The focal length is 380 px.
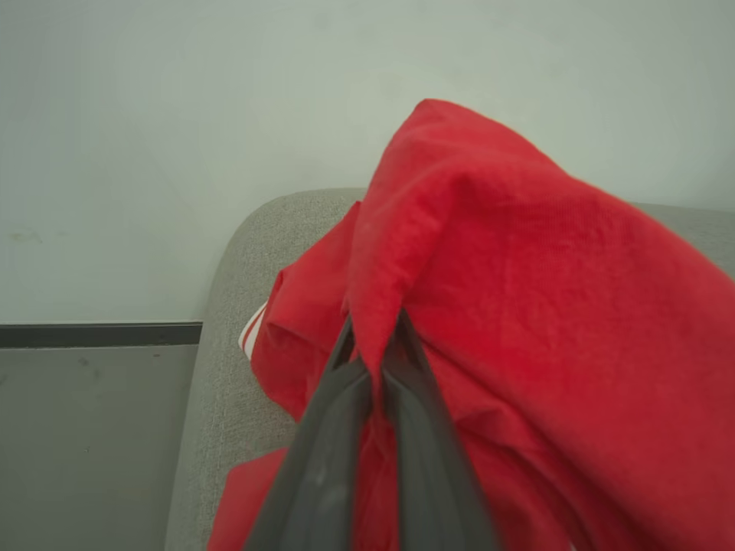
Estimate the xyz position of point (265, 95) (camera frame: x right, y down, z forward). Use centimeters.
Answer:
(-8.9, -15.8, 34.8)

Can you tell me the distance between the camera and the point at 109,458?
45.5 centimetres

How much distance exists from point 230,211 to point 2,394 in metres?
0.404

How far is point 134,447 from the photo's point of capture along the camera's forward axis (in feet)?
1.529

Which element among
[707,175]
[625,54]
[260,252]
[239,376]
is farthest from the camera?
[707,175]

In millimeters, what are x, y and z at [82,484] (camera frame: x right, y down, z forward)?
(-335, 244, 431)

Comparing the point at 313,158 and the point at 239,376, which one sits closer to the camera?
the point at 239,376

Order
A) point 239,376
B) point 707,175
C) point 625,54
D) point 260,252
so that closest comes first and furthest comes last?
point 239,376
point 260,252
point 625,54
point 707,175

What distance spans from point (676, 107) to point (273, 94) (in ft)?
1.268

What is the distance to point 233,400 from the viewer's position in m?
0.199

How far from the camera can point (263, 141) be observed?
37.7 cm

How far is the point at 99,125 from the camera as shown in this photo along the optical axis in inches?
14.11

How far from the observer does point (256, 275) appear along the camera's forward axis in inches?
10.45

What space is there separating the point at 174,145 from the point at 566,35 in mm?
364

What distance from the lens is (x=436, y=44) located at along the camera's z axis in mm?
324

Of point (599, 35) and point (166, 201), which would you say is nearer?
point (599, 35)

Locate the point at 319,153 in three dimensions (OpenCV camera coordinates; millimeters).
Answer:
(-47, -120, 386)

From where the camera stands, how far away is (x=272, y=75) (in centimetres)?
33.7

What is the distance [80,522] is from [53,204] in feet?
1.142

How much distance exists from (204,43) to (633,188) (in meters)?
0.458

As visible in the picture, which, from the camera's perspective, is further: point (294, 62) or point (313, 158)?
point (313, 158)

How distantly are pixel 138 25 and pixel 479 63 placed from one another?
0.275m

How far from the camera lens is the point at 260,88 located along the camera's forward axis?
1.128 feet
